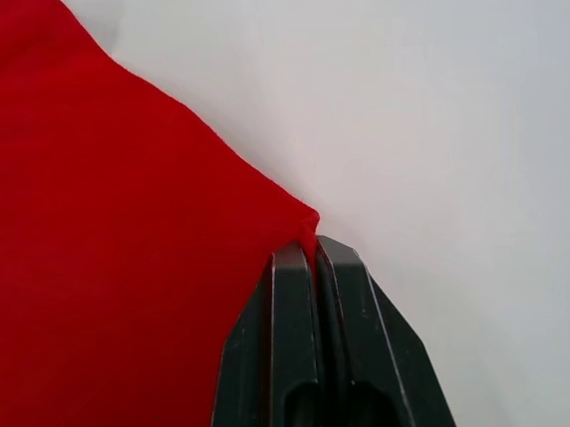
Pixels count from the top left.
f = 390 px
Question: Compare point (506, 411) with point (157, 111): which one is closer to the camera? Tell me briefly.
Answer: Point (506, 411) sits closer.

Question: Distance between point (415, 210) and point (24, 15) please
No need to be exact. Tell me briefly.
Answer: 15 cm

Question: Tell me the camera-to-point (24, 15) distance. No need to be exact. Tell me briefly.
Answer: Point (24, 15) sits about 14 cm away.

